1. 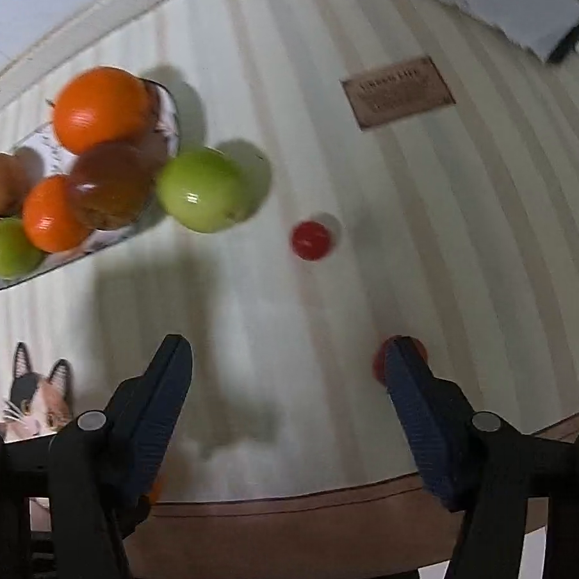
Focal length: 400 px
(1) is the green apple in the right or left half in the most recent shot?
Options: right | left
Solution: left
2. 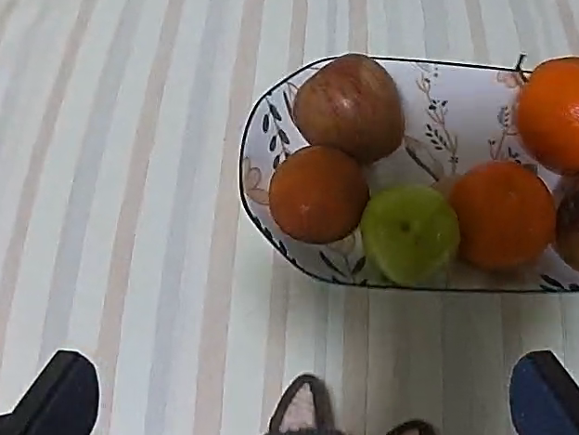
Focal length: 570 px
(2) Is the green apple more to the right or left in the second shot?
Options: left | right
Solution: right
